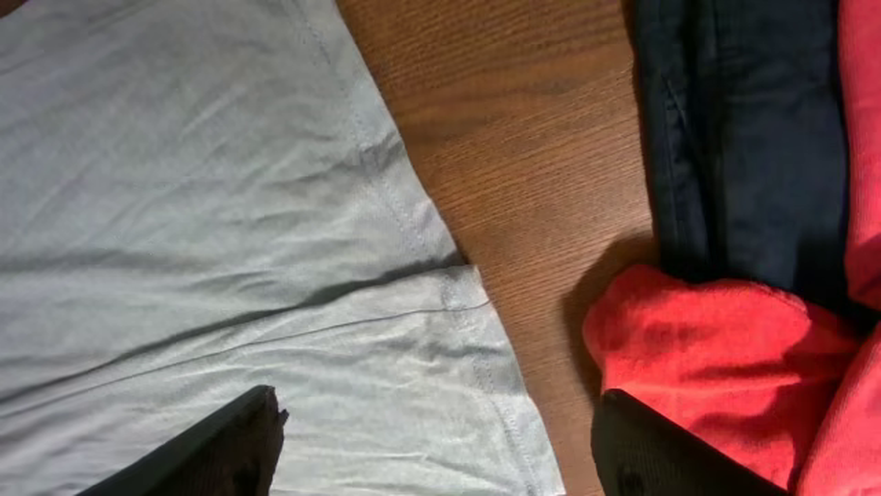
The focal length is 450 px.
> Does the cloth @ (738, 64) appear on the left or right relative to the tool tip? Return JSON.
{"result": "right"}
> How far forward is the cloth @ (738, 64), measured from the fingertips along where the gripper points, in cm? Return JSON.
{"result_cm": 10.5}
